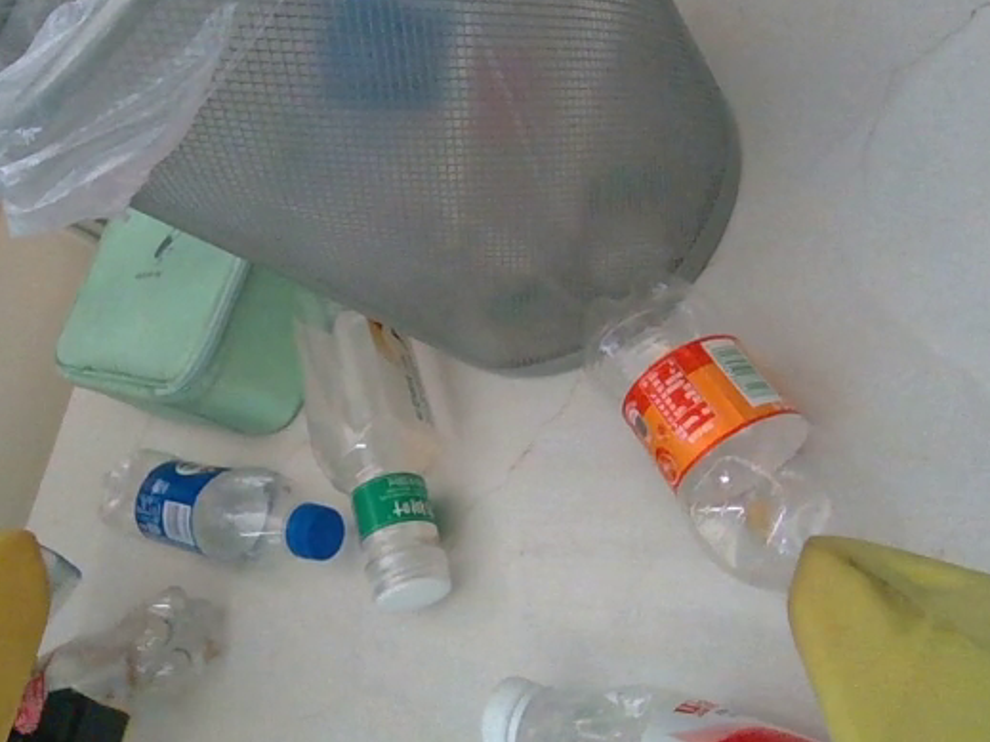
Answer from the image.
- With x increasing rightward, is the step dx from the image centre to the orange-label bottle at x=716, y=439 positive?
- yes
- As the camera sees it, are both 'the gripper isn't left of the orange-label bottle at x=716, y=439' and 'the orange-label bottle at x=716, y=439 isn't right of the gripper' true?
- no
